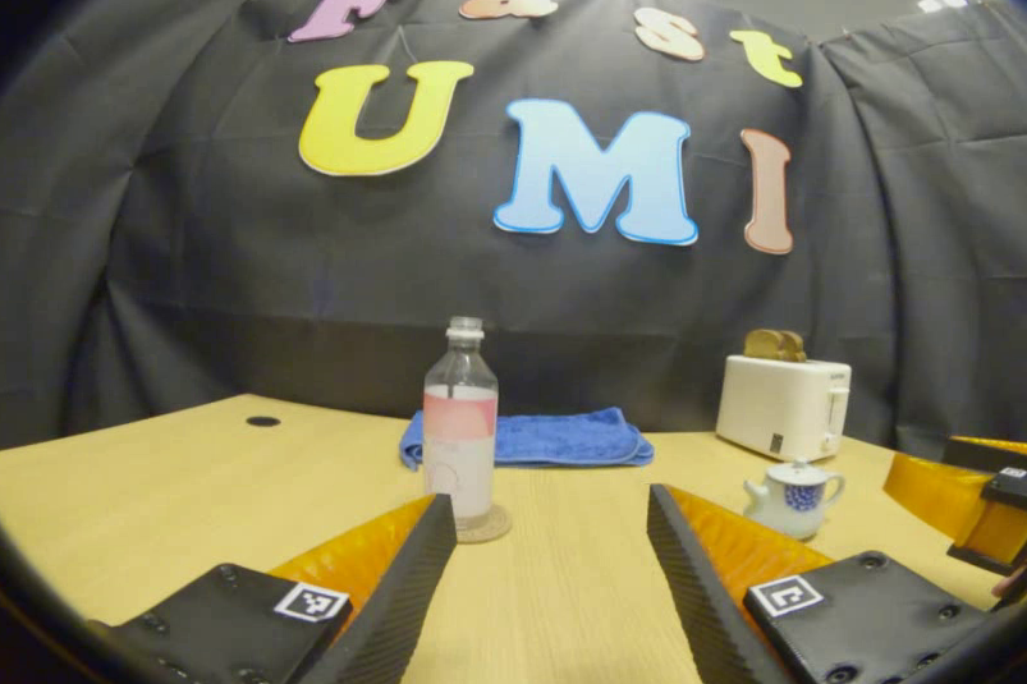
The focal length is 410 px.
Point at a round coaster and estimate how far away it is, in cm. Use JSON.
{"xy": [478, 529], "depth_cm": 32.0}
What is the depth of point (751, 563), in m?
0.081
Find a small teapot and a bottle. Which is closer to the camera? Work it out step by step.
Small teapot: pixel (785, 504), depth ≈ 27.0 cm
Bottle: pixel (462, 385), depth ≈ 31.6 cm
Compare the depths: 27.0 < 31.6
Answer: small teapot
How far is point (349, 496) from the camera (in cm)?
35.0
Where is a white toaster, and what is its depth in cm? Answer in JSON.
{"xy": [785, 398], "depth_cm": 51.3}
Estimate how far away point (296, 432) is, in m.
0.508
